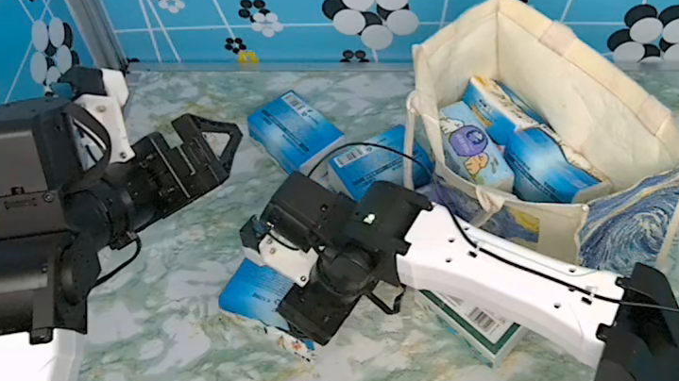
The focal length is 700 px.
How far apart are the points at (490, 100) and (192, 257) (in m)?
0.48
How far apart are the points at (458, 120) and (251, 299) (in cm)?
34.1
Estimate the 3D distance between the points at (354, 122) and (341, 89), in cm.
8.1
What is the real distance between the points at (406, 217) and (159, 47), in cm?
81.3
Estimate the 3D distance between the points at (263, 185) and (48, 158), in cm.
59.4
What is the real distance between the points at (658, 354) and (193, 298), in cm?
64.1
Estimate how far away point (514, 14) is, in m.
0.93
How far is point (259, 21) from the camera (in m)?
1.20
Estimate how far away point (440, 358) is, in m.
0.90
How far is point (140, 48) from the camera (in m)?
1.24
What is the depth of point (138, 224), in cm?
56.7
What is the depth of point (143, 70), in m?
1.25
